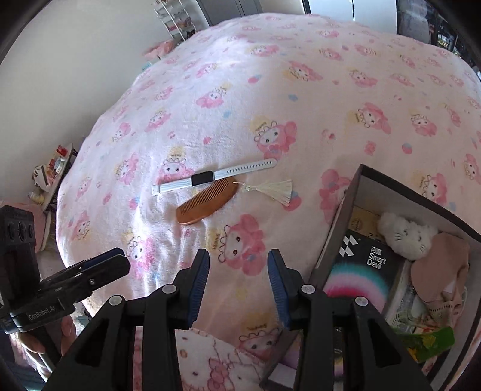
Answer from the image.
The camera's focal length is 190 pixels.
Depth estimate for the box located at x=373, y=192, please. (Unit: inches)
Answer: approximately 6.8 inches
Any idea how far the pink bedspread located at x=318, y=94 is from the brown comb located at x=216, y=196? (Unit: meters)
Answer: approximately 0.296 meters
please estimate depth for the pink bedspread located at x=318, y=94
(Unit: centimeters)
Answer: approximately 31.0 centimeters
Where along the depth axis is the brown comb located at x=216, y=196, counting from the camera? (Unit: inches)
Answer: approximately 11.8 inches
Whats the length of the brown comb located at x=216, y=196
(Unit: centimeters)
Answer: approximately 11.6 centimeters
